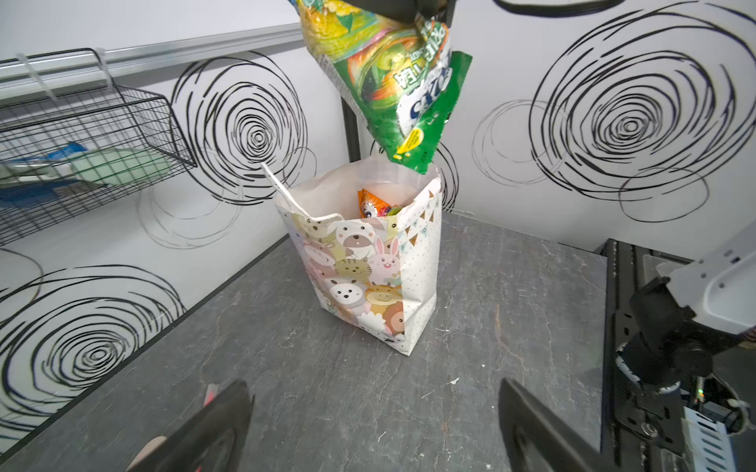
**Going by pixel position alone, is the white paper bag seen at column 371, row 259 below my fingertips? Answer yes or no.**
no

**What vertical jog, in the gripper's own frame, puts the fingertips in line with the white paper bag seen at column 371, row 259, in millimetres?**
down by 87 mm

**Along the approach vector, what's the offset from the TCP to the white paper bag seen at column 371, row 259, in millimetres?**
227 mm

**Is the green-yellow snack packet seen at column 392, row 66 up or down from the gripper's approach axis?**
up

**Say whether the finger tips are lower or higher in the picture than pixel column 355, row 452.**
higher

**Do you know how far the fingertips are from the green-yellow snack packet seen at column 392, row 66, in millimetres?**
190 mm

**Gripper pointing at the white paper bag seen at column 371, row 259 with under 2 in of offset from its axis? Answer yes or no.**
no

